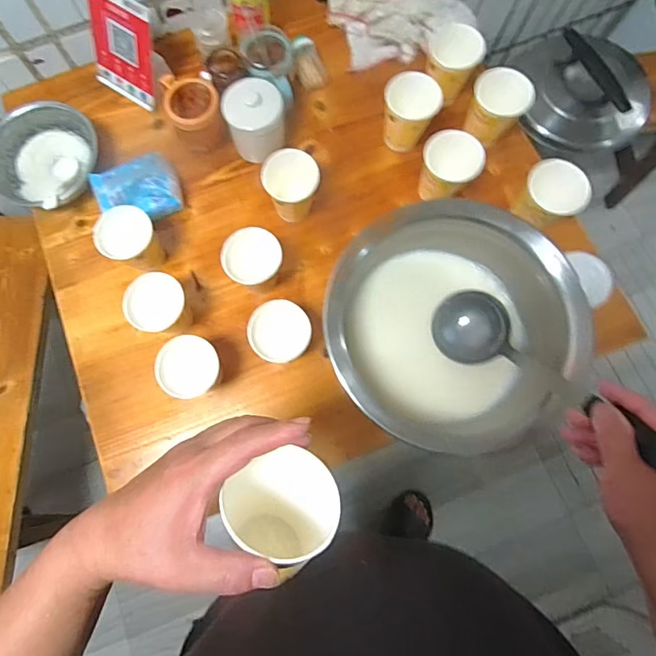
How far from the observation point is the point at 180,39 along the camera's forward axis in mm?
799

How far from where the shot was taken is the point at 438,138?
0.645 metres

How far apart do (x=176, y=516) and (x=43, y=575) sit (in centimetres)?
9.9

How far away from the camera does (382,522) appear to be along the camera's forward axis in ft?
4.225

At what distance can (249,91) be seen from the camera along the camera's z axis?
63.7cm

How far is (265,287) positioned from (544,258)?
0.370 meters

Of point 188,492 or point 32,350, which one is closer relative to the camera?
point 188,492

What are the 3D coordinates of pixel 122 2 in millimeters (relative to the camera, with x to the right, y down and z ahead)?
(-302, -477, 624)

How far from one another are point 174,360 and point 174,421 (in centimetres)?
13.4

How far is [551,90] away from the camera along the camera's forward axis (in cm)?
112.5

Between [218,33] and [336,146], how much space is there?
0.249 metres

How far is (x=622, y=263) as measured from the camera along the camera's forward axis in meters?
1.467

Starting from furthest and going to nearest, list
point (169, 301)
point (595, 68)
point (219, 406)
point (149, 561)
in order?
point (595, 68), point (219, 406), point (169, 301), point (149, 561)

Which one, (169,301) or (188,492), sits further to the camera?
(169,301)

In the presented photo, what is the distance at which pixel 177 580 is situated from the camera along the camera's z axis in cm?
27.9

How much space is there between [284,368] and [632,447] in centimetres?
41.8

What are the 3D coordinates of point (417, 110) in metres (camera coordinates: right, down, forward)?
(0.125, -0.316, 0.669)

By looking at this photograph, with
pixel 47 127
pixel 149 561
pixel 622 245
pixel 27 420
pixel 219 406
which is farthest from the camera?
pixel 622 245

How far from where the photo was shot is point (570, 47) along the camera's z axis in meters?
1.065

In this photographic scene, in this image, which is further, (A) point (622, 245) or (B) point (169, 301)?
(A) point (622, 245)

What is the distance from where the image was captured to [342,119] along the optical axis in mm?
783

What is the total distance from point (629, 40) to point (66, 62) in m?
1.442

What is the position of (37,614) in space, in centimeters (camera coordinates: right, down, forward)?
(-18.2, 17.7, 28.9)
